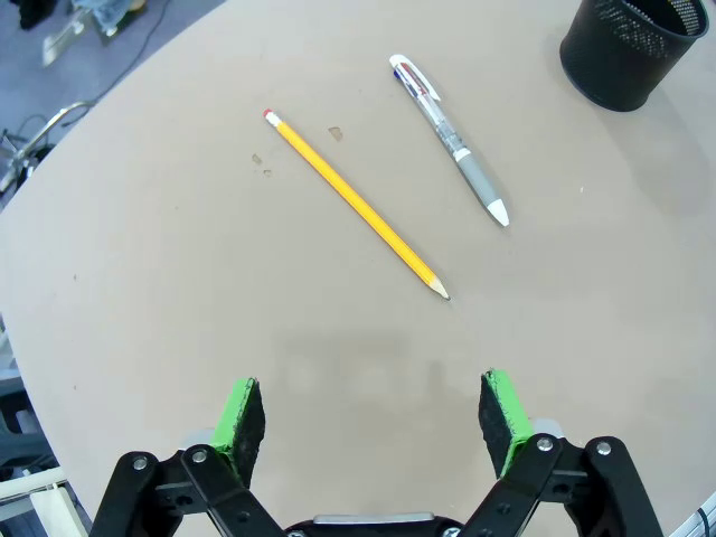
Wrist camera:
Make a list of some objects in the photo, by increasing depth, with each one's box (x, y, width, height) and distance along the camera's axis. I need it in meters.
- black mesh pen holder: [559, 0, 149, 112], 0.187 m
- gray and white pen: [389, 55, 120, 171], 0.255 m

